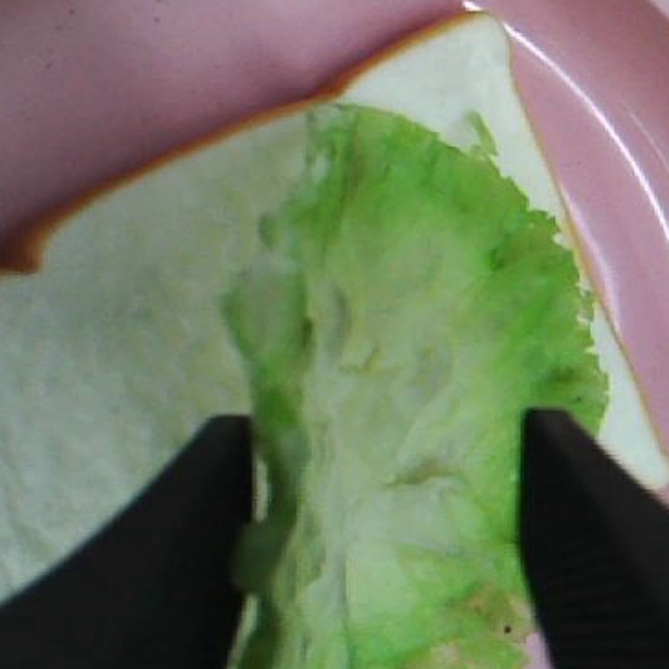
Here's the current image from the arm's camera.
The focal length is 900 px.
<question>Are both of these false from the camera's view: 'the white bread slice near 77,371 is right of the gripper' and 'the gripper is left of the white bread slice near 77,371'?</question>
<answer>yes</answer>
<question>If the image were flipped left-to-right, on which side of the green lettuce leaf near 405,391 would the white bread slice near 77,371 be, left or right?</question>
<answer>right</answer>
